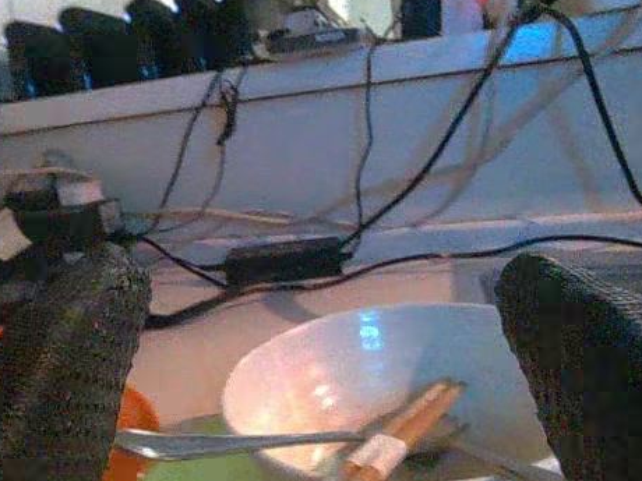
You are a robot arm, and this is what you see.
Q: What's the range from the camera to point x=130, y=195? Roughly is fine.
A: 69 cm
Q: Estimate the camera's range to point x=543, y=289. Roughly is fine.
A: 9 cm
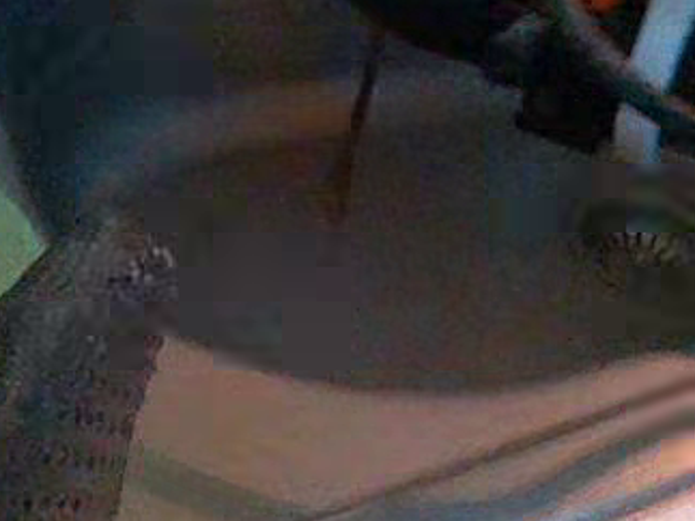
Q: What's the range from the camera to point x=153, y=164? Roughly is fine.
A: 49 cm
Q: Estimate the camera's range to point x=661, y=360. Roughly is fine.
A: 20 cm
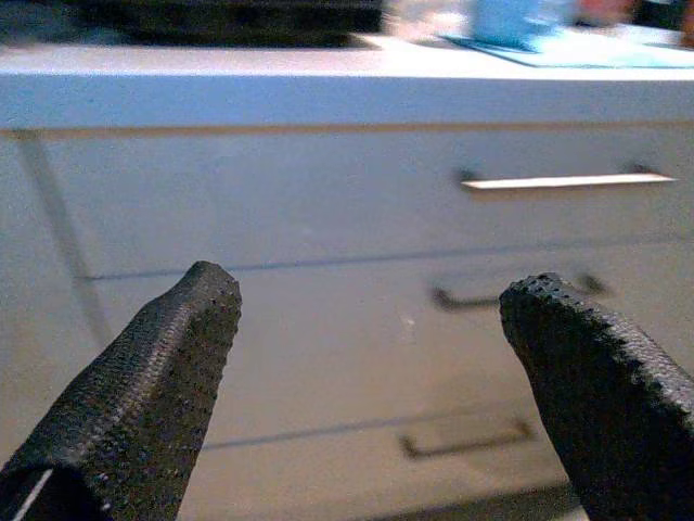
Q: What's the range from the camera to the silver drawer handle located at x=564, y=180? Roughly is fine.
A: 41 cm
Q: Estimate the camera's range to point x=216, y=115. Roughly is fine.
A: 32 cm
